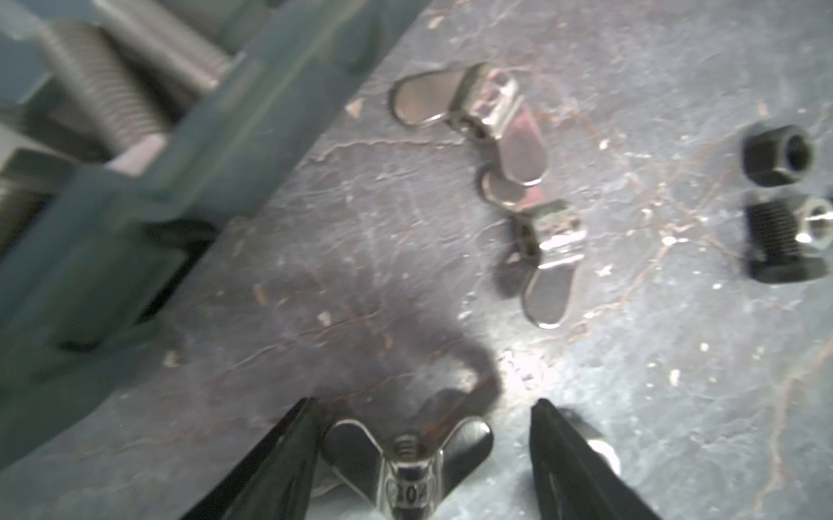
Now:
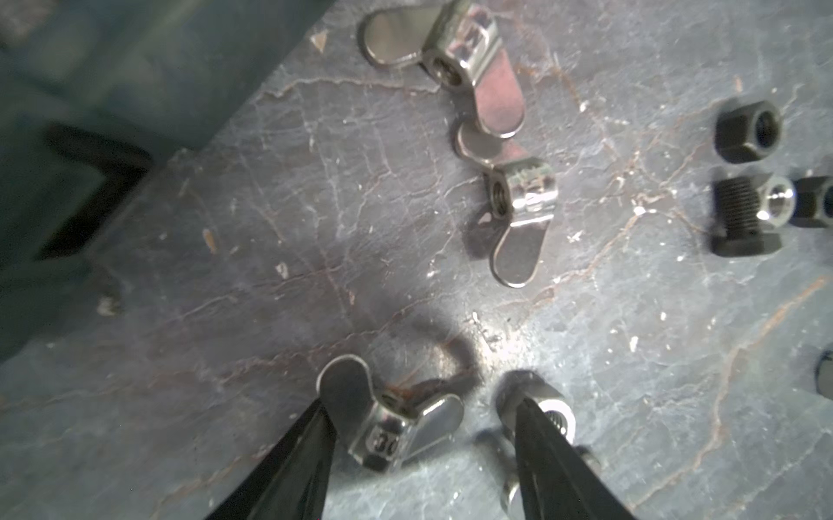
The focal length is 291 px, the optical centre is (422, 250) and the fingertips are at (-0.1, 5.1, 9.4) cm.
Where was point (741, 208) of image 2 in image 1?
[778, 233]
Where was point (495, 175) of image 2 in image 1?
[521, 218]
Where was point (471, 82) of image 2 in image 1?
[495, 136]
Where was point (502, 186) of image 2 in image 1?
[529, 229]
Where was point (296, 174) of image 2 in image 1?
[336, 229]
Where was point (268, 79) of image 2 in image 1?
[312, 147]
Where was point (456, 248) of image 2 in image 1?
[487, 288]
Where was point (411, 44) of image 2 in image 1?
[438, 105]
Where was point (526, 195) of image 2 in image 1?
[553, 237]
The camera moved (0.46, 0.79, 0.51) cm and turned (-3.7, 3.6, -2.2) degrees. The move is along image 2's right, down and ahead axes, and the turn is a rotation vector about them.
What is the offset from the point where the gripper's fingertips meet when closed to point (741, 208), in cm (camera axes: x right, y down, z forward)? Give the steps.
In image 1: (778, 233)
Lens distortion: small
With the camera's turn undone = (778, 233) rotated by (3.7, -3.6, 2.2) degrees = (738, 228)
Parallax in y = 228 - 208 = 20 px
Pixels from centre = 228 - 250 = -22 px
Depth = (focal length * move down - pixels from centre * move ahead) / parallax = (291 * 0.79 - (-22) * 0.51) / 20 = (229.89 - (-11.22)) / 20 = 241.11 / 20 = 12.1 cm
Right of the camera = (x - centre x) * depth / focal length = (741 - 422) * 12.1 / 291 = 13.3 cm
Down from the camera = (y - centre y) * depth / focal length = (208 - 250) * 12.1 / 291 = -1.7 cm
From the fingertips = (right, down, depth) - fingertips = (13.3, -1.7, 12.1) - (-0.1, 5.1, 9.4) = (13.4, -6.8, 2.7) cm
If I closed now, would that point be between the fingertips? no
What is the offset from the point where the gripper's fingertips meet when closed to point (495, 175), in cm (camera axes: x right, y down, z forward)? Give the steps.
In image 1: (521, 218)
Lens distortion: small
With the camera's turn undone = (521, 218) rotated by (3.7, -3.6, 2.2) degrees = (503, 203)
Parallax in y = 203 - 175 = 28 px
Pixels from centre = 203 - 250 = -47 px
Depth = (focal length * move down - pixels from centre * move ahead) / parallax = (291 * 0.79 - (-47) * 0.51) / 28 = (229.89 - (-23.97)) / 28 = 253.86 / 28 = 9.1 cm
Right of the camera = (x - centre x) * depth / focal length = (495 - 422) * 9.1 / 291 = 2.3 cm
Down from the camera = (y - centre y) * depth / focal length = (175 - 250) * 9.1 / 291 = -2.3 cm
From the fingertips = (right, down, depth) - fingertips = (2.3, -2.3, 9.1) - (-0.1, 5.1, 9.4) = (2.4, -7.4, -0.3) cm
If I closed now, would that point be between the fingertips? no
